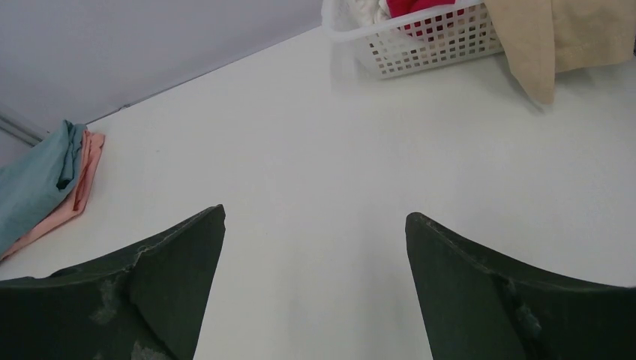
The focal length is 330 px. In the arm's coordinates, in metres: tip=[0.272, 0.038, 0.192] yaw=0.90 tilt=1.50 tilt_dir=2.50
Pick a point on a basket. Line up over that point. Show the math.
Basket: pixel (442, 35)
Spot straight below the gripper: (399, 306)
Error right in the image ≈ 0.098 m
Error up in the image ≈ 0.262 m
Image right, in the arm's axes = (cos(yaw), sin(yaw)) = (cos(0.90), sin(0.90)) = (0.622, 0.783)
Image up, in the arm's axes = (-sin(yaw), cos(yaw)) = (-0.783, 0.622)
Move = error right × image right + error up × image up = 0.098 × (0.622, 0.783) + 0.262 × (-0.783, 0.622) = (-0.144, 0.240) m
New position = tip + move = (0.272, 0.038) + (-0.144, 0.240) = (0.128, 0.278) m
Length of the move = √((-0.144)² + 0.240²) = 0.280 m
Lined up to begin with (within 0.02 m)? 0.280 ≥ 0.02, so no
